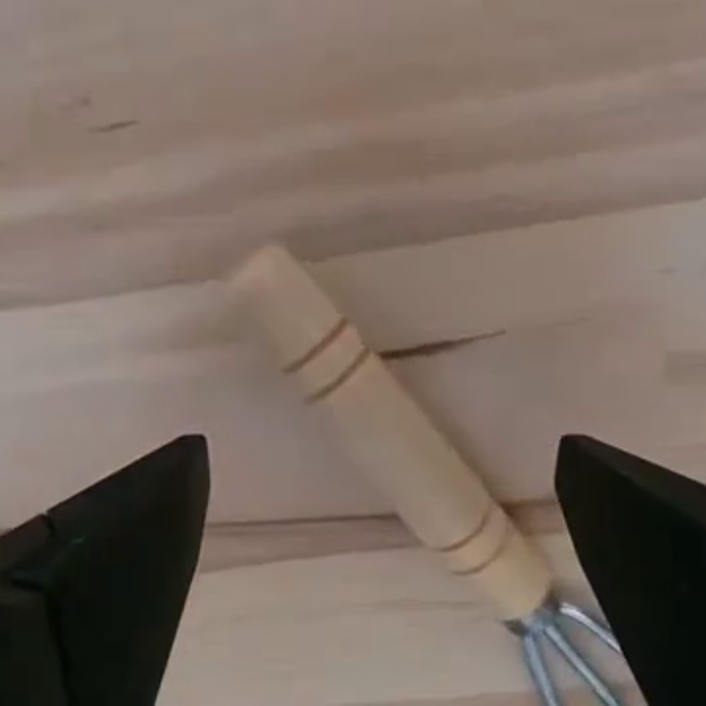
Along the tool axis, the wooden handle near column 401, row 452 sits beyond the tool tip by 0.9 centimetres.
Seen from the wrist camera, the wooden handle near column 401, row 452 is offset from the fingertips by 0.3 centimetres to the right.
